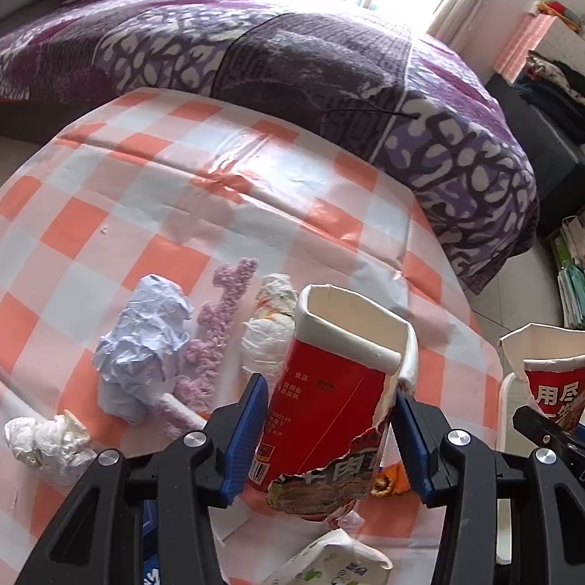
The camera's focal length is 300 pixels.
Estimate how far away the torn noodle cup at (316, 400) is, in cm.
10.5
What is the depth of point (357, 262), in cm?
26.8
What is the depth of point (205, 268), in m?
0.229
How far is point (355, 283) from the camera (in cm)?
26.1
